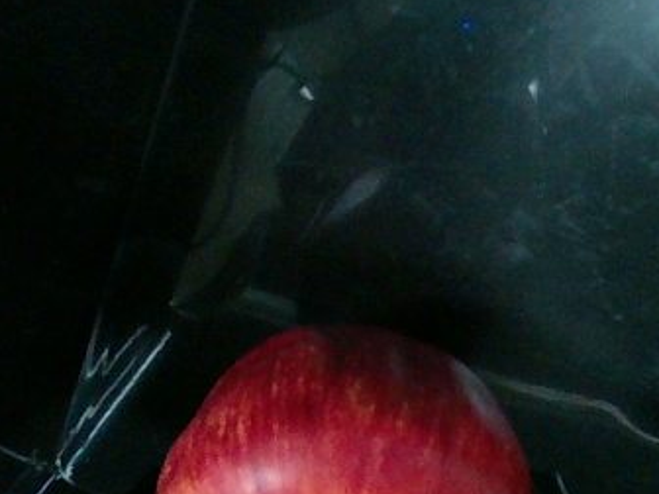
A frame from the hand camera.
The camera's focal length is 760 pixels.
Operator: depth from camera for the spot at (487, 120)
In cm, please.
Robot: 17.1 cm
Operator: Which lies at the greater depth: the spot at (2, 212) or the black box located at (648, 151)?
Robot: the black box located at (648, 151)
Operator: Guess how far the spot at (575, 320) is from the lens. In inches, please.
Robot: 7.3 in
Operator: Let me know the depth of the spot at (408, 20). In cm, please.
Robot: 16.6 cm
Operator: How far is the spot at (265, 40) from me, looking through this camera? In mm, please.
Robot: 175 mm
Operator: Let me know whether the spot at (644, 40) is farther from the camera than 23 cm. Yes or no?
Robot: no
